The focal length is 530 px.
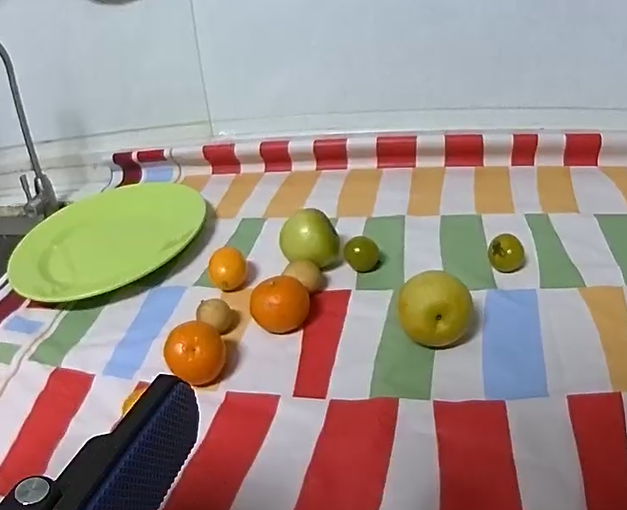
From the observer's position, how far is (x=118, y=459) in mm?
84

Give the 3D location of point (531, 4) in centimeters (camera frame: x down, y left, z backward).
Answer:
(-26.4, -22.1, -47.4)

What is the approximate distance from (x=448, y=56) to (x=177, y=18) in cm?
32.0

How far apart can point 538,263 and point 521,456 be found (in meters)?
0.19

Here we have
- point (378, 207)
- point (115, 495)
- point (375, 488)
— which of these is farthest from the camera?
point (378, 207)

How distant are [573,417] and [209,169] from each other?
507 mm

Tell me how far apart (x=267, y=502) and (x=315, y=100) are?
0.45m

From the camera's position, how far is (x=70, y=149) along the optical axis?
690 millimetres

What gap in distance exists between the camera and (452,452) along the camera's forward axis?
26.7 cm

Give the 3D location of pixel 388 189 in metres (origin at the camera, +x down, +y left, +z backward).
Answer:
(-0.068, -0.078, -0.543)

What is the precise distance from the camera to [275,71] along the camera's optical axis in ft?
1.90

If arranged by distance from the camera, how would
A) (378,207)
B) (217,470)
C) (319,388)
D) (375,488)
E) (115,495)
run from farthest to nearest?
(378,207)
(319,388)
(217,470)
(375,488)
(115,495)

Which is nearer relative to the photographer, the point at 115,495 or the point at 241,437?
the point at 115,495

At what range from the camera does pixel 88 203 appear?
58.2 centimetres

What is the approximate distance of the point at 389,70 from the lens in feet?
1.81

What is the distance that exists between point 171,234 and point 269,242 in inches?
4.08

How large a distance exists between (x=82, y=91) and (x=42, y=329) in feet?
1.21

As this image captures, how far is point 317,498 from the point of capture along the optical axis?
256 millimetres

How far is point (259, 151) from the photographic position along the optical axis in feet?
1.99

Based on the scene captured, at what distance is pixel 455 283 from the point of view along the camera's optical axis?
32.5 centimetres

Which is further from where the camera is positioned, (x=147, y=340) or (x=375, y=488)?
(x=147, y=340)

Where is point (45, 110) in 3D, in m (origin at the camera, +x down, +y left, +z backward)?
(-0.196, 0.397, -0.674)

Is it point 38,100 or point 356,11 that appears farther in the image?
point 38,100
